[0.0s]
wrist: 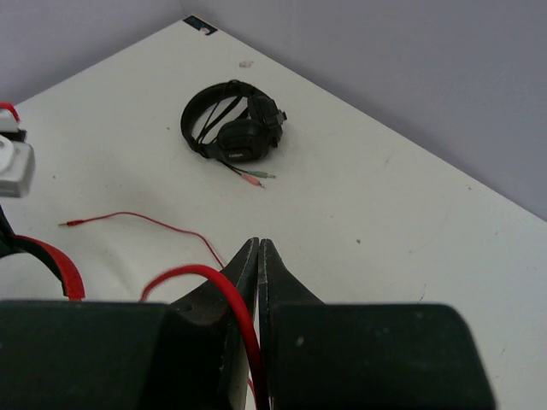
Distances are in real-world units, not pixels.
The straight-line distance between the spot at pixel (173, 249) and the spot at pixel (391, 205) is 33.6 cm.
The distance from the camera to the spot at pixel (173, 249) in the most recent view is 49.6 cm.
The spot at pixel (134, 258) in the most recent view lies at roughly 49.2 cm from the camera.
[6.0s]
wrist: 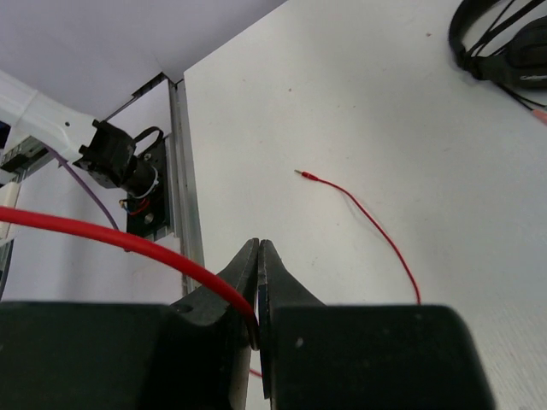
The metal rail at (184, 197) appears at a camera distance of 57.8 cm.
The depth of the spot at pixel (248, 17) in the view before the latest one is 71.3 cm.
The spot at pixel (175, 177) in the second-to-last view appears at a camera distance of 56.9 cm.
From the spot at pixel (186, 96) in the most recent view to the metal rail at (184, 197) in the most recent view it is 26.0 cm.
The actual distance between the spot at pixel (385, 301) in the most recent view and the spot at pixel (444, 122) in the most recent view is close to 22.6 cm.
